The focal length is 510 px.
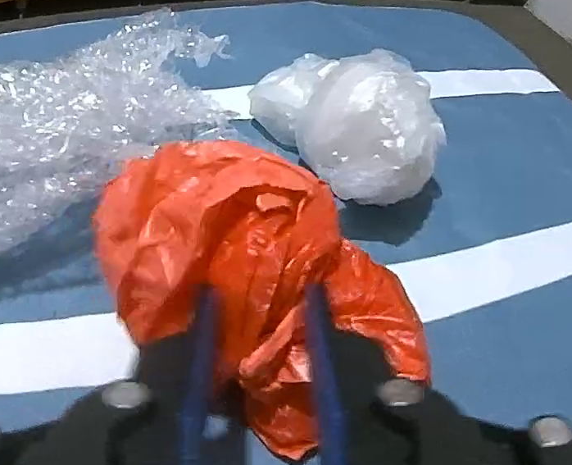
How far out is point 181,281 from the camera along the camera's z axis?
115 millimetres

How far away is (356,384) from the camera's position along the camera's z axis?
0.284 feet

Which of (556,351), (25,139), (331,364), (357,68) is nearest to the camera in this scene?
(331,364)

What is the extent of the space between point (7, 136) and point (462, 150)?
0.696 feet

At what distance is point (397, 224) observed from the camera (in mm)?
213

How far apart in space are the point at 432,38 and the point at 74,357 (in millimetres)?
309

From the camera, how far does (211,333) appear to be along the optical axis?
102mm

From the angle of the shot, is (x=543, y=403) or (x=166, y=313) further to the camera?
(x=543, y=403)

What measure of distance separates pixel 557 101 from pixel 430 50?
96 mm

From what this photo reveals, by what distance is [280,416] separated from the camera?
0.132 meters

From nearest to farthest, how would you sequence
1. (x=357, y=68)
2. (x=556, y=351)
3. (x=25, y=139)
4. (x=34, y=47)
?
(x=25, y=139)
(x=556, y=351)
(x=357, y=68)
(x=34, y=47)

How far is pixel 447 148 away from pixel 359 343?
0.585 feet

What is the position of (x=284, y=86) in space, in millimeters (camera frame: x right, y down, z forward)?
(0, -69, 231)

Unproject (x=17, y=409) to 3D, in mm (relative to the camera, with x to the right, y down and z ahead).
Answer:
(-85, 60, 140)

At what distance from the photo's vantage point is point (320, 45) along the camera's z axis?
1.002ft

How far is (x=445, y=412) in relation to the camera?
0.075m

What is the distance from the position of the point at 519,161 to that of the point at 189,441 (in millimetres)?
235

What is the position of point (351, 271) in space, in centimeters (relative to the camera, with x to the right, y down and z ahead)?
(1.7, 1.0, 12.9)

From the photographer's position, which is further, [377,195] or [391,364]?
[377,195]

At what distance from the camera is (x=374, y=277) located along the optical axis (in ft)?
0.428

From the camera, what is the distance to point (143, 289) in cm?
11.9

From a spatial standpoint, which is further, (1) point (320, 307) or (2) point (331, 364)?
(1) point (320, 307)

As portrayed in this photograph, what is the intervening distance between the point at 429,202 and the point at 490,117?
0.091 m
